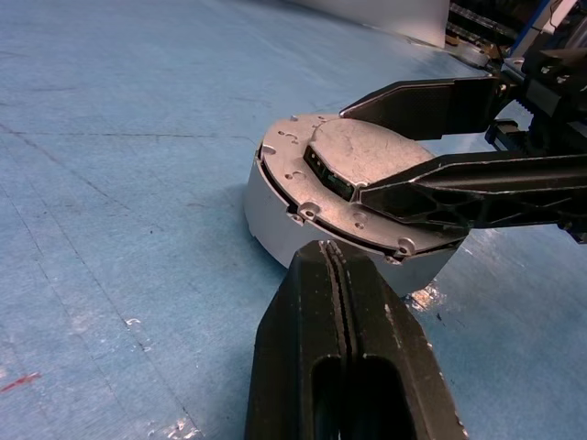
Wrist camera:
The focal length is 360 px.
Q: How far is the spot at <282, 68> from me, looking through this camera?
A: 34.6 cm
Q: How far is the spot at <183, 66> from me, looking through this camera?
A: 26.7 cm
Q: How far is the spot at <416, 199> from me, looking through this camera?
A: 11.6 cm
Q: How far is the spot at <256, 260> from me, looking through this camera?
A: 14.3 cm
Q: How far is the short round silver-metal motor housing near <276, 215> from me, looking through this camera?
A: 12.8 cm
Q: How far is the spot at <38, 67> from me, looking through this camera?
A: 19.6 cm
